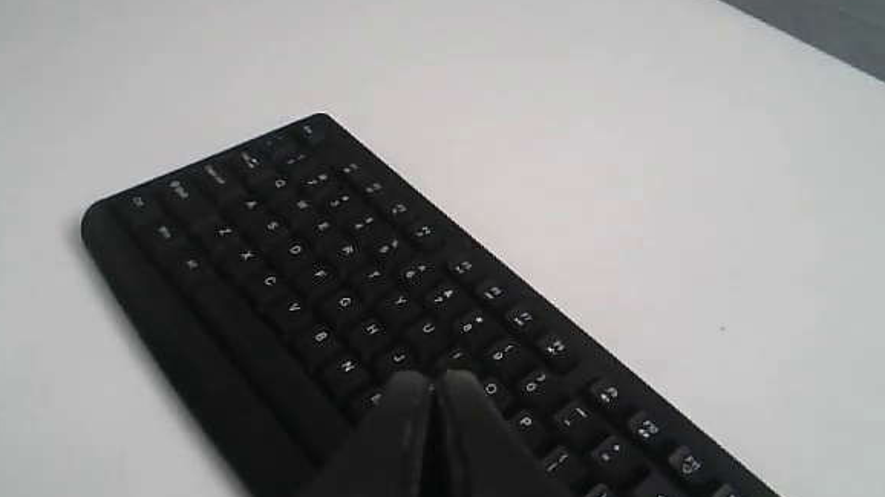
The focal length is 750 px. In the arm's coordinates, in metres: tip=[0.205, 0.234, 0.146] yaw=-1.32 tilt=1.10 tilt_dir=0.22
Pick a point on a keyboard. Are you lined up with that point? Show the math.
Keyboard: pixel (287, 257)
Where the gripper would land if it went straight down: below the picture
Error right in the picture ≈ -0.049 m
Error up in the picture ≈ 0.168 m
Picture right, in the arm's axes = (cos(yaw), sin(yaw)) = (cos(-1.32), sin(-1.32)) = (0.248, -0.969)
Picture up, in the arm's axes = (-sin(yaw), cos(yaw)) = (0.969, 0.248)
Move = error right × picture right + error up × picture up = -0.049 × (0.248, -0.969) + 0.168 × (0.969, 0.248) = (0.151, 0.089) m
Target = tip + move = (0.205, 0.234) + (0.151, 0.089) = (0.356, 0.323) m
Distance to move = √(0.151² + 0.089²) = 0.175 m
Lined up (within 0.02 m)? 0.175 ≥ 0.02, so no
